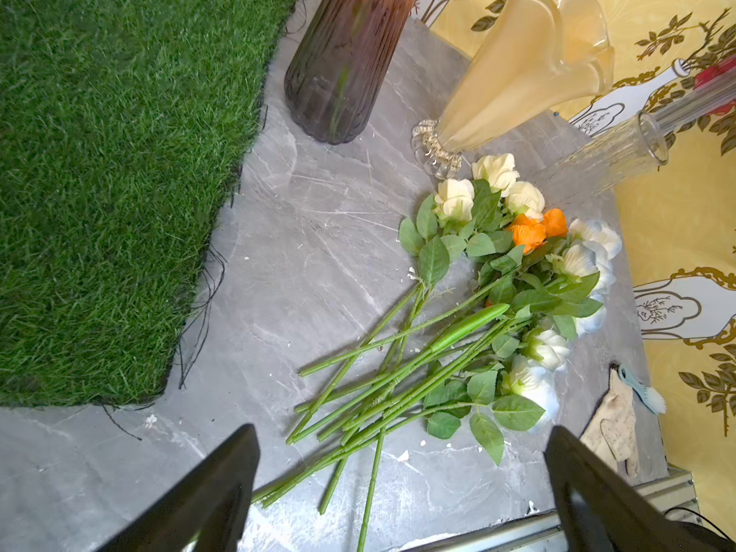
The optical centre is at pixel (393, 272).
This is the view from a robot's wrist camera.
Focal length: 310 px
**Find x, y, z, in centimeters, such that the dark purple ribbed vase is at the fingertip point plus (x, y, z) along the camera axes x right, y down, z forward.**
(-5.7, -23.4, 20.4)

**Please state where the orange flower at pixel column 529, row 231 is relative to the camera as three numbers (x, y, z) in centimeters, using axes x right, y down, z forward.**
(20.0, -5.2, 46.9)

**camera frame is x right, y down, z forward. where is the cream rose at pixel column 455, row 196, in centimeters?**
(7.7, -8.9, 41.1)

